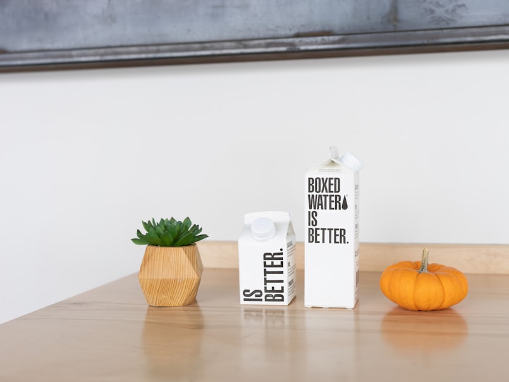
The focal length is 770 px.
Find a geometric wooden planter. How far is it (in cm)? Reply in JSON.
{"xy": [171, 275], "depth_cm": 114.0}
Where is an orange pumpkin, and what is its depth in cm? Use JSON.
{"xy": [423, 285], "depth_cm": 108.3}
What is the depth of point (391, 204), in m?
1.394
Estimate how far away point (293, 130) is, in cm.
141.2
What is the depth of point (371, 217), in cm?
140.2
